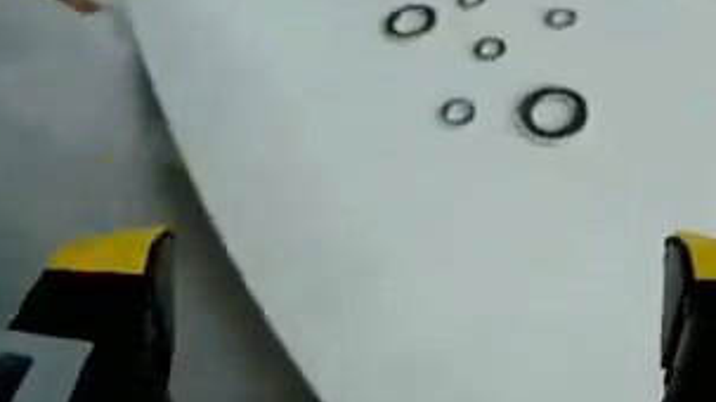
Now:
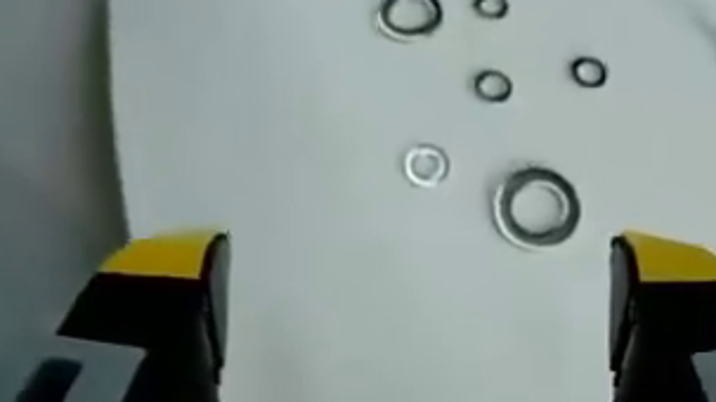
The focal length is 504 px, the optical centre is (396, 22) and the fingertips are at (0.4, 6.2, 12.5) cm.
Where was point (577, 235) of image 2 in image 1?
[591, 123]
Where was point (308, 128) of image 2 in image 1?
[358, 124]
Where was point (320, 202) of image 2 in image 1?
[384, 170]
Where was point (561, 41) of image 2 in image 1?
[533, 5]
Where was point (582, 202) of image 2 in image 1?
[586, 100]
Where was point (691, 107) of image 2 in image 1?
[648, 19]
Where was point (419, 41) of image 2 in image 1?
[422, 37]
